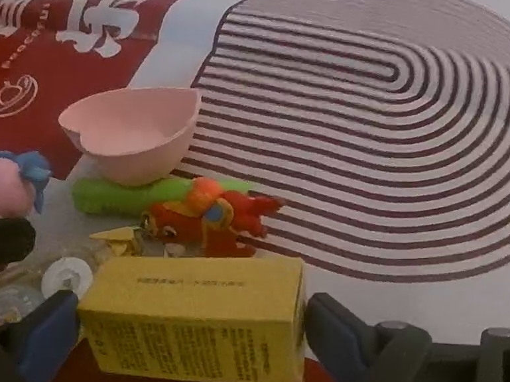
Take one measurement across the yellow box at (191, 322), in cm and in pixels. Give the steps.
Real span ≈ 3.6 cm
Edge pixels: (191, 381), (193, 256)
Span in the image = √((193 - 191)² + (381 - 256)²) = 125 px
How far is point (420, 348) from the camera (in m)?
0.081
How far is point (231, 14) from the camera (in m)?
0.274
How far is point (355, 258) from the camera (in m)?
0.193
